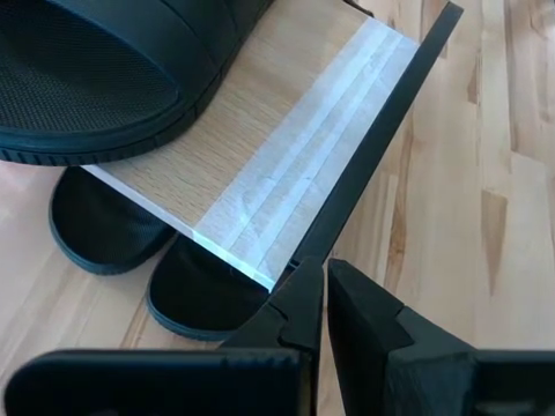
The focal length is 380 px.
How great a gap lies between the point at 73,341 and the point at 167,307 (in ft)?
0.212

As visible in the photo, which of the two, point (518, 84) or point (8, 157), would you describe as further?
point (518, 84)

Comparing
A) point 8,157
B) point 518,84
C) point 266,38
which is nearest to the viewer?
point 8,157

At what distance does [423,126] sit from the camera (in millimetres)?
412

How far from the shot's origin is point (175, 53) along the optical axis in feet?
0.509

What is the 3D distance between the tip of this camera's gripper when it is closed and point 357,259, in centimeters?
22.6

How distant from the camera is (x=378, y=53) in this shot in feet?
0.761

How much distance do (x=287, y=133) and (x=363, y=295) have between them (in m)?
0.129

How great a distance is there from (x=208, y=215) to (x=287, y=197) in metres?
0.037

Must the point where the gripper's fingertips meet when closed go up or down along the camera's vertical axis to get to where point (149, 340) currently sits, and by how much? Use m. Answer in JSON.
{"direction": "down", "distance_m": 0.075}

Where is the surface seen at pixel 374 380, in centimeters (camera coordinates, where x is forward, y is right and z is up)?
(6.3, 1.7, -3.0)

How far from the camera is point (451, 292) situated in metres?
0.326

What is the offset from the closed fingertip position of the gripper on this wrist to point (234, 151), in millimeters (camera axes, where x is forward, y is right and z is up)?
(75, -36, 47)

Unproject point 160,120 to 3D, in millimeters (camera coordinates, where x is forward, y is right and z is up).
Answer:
(166, -51, 38)

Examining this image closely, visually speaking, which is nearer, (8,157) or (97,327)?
(8,157)

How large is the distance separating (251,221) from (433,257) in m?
0.234

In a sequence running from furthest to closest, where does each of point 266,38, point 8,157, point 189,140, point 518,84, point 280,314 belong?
1. point 518,84
2. point 266,38
3. point 189,140
4. point 8,157
5. point 280,314

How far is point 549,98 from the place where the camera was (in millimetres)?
473

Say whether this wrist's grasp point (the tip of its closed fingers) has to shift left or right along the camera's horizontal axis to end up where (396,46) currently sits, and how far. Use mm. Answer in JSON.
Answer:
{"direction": "right", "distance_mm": 61}

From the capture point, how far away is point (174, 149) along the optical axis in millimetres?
179

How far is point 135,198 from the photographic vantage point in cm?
16.9

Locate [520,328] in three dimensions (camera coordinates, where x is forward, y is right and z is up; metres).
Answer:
(0.322, 0.218, -0.108)

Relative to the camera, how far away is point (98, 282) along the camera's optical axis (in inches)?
11.20

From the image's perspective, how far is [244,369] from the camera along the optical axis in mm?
34

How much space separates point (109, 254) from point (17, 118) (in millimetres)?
149

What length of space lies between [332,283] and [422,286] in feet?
0.880
